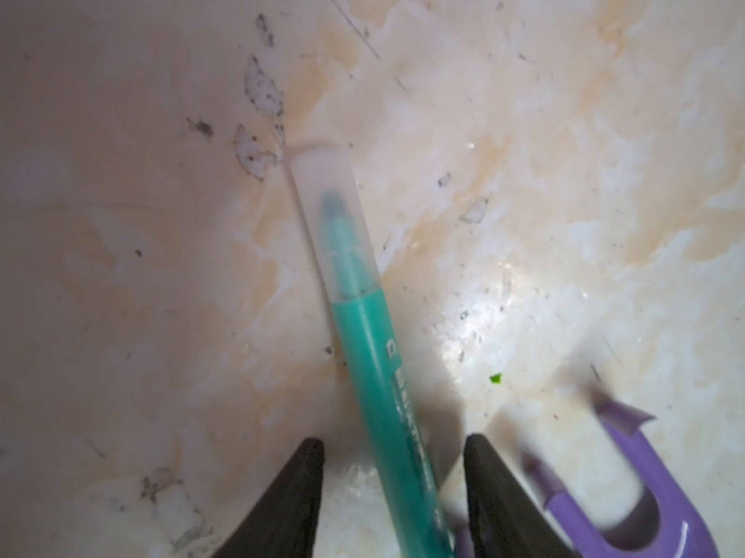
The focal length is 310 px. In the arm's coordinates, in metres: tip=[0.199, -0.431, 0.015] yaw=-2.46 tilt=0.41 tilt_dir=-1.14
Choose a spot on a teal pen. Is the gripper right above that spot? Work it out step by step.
Teal pen: pixel (376, 368)
Spot straight below the gripper: (392, 453)
Offset right in the picture ≈ -0.005 m
Offset up in the picture ≈ 0.029 m
Picture right, in the arm's axes = (cos(yaw), sin(yaw)) = (cos(-2.46), sin(-2.46)) = (-0.777, -0.630)
Picture up, in the arm's axes = (-sin(yaw), cos(yaw)) = (0.630, -0.777)
Move = offset right * picture right + offset up * picture up = -0.005 * (-0.777, -0.630) + 0.029 * (0.630, -0.777) = (0.022, -0.019) m
New position = tip + move = (0.199, -0.431) + (0.022, -0.019) = (0.221, -0.450) m
Distance to move = sqrt(0.022^2 + (-0.019)^2) = 0.029 m
Lined up (within 0.02 m)? 0.029 >= 0.02, so no
